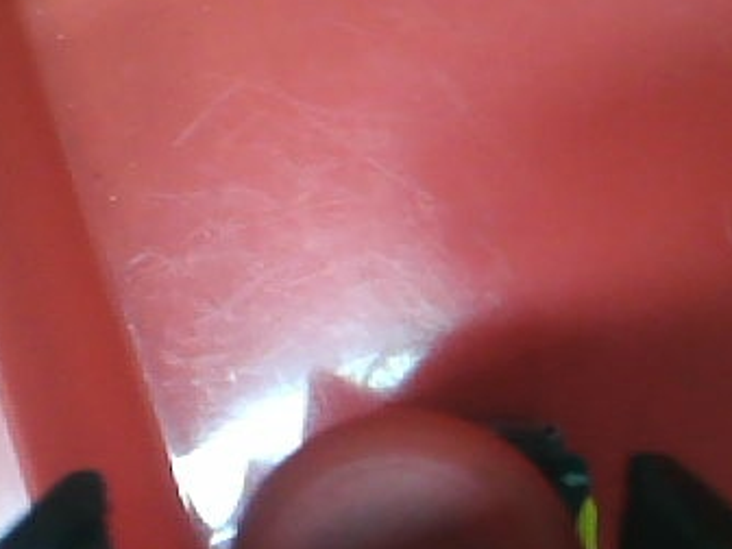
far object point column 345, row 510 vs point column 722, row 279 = Point column 722, row 279
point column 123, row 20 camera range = 195 millimeters
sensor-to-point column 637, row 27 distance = 186 millimeters
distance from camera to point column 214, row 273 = 191 millimeters
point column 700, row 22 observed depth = 184 millimeters
